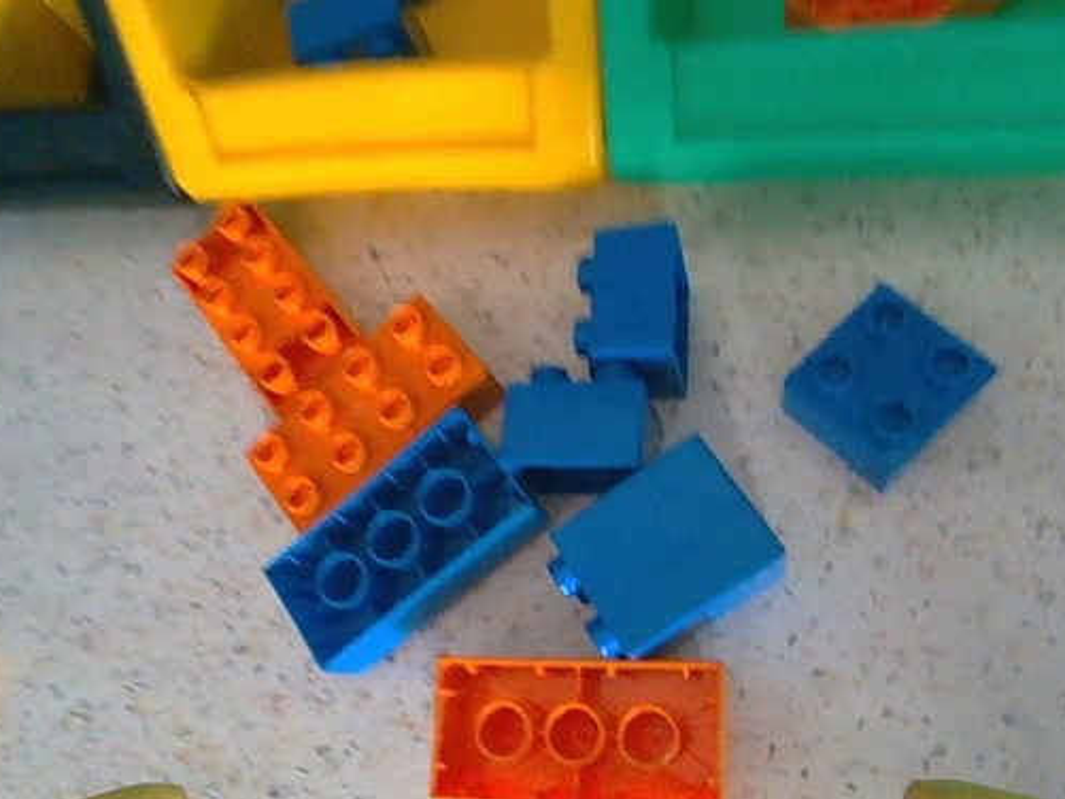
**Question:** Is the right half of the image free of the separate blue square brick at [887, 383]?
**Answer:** No.

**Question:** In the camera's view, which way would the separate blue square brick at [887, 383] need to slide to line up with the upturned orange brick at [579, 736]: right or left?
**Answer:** Left.

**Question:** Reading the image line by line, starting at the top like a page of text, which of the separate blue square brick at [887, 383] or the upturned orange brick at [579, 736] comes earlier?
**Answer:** The separate blue square brick.

